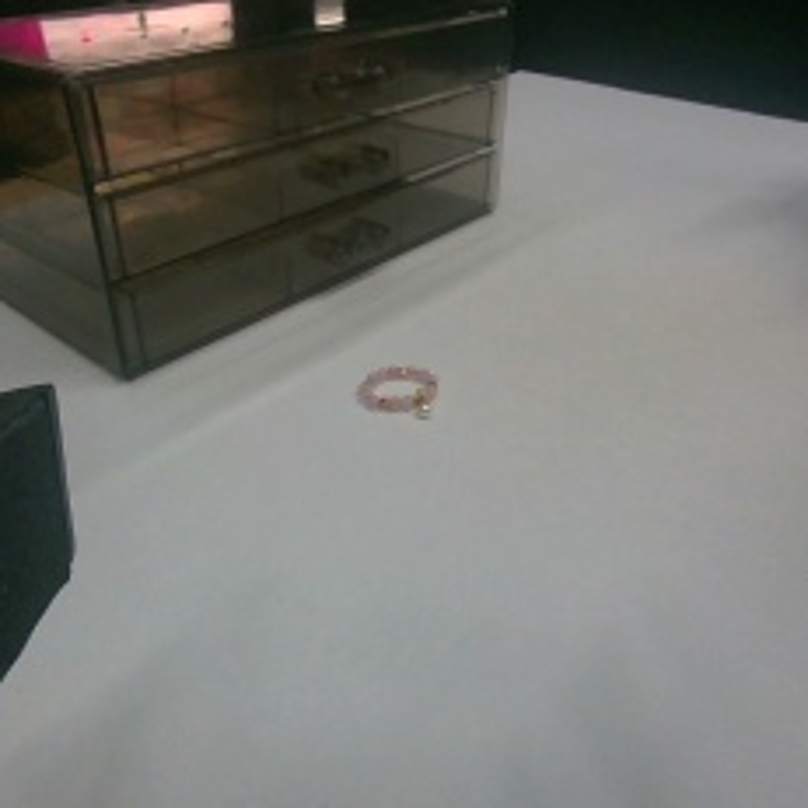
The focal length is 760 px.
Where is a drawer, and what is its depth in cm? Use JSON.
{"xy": [229, 201], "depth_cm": 28.2}
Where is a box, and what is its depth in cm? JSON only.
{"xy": [197, 152], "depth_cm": 26.4}
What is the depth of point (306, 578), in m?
0.202
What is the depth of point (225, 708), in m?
0.170
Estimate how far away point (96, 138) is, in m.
0.234
